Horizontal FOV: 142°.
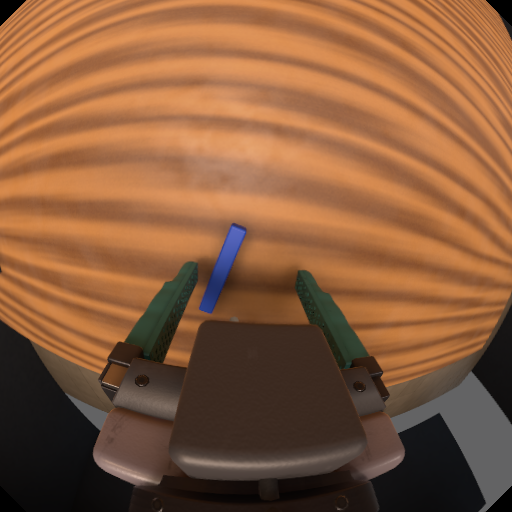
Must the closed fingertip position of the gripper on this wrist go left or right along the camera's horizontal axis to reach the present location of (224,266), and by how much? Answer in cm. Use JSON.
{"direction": "left", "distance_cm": 2.0}

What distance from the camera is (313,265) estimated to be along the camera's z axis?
19.4 cm

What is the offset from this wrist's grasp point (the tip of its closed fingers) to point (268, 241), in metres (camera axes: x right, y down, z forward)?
(0.018, -0.029, 0.016)

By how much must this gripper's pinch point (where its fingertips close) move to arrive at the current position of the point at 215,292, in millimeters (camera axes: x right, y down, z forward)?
(-30, 17, 17)

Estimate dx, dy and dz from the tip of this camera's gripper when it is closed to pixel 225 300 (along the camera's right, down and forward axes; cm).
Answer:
(-2.4, 2.9, 3.6)

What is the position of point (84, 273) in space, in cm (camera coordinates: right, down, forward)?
(-20.6, 2.1, 18.9)

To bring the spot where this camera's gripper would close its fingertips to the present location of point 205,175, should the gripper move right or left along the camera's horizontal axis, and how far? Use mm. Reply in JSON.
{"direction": "left", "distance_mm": 36}

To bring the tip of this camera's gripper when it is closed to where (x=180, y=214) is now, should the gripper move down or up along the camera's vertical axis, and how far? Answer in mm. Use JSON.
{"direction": "up", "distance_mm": 52}

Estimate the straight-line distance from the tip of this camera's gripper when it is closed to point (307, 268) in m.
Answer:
0.062

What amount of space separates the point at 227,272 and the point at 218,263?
1.1cm

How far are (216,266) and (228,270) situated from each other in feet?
0.036

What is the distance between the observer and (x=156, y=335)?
0.080 metres

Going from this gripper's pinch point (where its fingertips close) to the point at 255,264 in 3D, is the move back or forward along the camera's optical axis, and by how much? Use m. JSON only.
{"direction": "forward", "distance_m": 0.023}

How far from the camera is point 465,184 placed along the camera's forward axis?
0.163m

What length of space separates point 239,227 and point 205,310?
8.7cm

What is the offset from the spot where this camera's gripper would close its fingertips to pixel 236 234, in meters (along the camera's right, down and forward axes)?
(-0.009, -0.033, -0.002)

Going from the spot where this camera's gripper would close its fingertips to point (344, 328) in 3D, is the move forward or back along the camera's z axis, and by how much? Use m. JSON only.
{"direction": "back", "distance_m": 0.071}

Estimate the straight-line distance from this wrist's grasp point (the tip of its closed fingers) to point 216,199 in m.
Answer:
0.069

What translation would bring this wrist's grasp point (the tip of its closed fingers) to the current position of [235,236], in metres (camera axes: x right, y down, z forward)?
(-0.010, -0.032, -0.001)

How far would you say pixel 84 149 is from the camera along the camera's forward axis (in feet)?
0.462
